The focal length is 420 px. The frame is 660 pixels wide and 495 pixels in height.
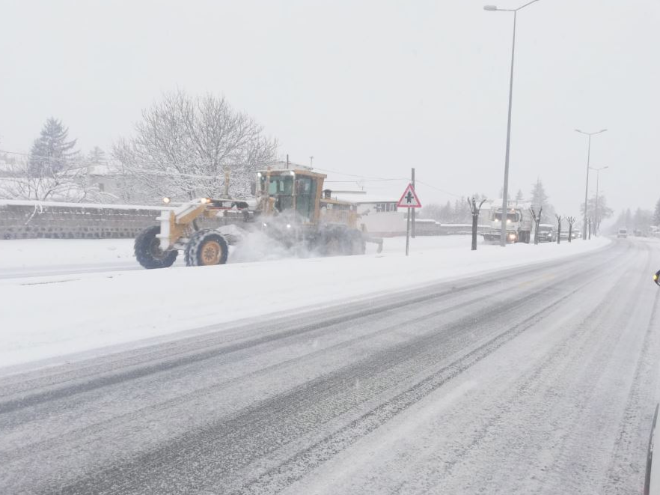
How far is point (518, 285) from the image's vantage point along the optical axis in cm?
946

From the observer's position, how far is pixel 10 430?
8.34 ft

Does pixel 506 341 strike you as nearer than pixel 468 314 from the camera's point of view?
Yes

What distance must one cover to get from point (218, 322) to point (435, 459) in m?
3.65

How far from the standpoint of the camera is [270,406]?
116 inches

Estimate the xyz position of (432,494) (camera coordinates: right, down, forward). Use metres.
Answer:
(0.49, 1.18, 2.00)

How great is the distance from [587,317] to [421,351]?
349 cm

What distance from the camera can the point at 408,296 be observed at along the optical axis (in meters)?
7.70

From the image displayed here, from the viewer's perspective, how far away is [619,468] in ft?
7.48

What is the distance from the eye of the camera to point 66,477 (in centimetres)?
207

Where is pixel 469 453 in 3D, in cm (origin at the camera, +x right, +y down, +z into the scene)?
(80, 118, 239)

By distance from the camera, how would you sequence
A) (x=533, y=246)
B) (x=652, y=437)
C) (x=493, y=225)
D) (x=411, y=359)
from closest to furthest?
(x=652, y=437) < (x=411, y=359) < (x=533, y=246) < (x=493, y=225)

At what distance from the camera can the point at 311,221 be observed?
14.2 meters

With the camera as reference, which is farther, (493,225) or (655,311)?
(493,225)

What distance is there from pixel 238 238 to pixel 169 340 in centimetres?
783

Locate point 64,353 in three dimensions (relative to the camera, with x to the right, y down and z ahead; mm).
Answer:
(-2566, 1020, 4028)

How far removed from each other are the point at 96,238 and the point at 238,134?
1168 centimetres

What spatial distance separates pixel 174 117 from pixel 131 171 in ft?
14.1

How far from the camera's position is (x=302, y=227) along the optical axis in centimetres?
1379

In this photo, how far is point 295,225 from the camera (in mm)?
13495

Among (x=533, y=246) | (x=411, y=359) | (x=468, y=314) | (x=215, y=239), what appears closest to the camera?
(x=411, y=359)

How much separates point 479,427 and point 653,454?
3.87ft

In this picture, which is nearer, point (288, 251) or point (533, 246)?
point (288, 251)
